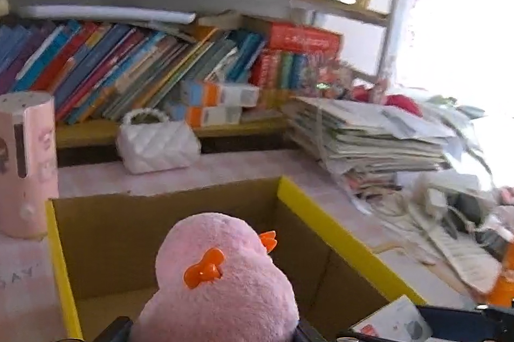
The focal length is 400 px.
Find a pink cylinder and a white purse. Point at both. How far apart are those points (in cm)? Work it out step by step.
Pink cylinder: at (24, 165), depth: about 40.6 cm
White purse: at (159, 143), depth: about 63.0 cm
Gap across the image: about 13.8 cm
Depth gap = 63.0 - 40.6 = 22.4 cm
Straight-line distance = sqrt(gap across the image^2 + depth gap^2) = sqrt(13.8^2 + 22.4^2) = 26.3 cm
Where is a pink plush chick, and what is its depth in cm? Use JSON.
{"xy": [218, 291], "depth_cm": 11.7}
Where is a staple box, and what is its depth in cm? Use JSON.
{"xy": [393, 323], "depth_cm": 19.8}
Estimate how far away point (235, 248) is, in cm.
13.4
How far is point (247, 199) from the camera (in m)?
0.405
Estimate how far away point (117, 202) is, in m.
0.346
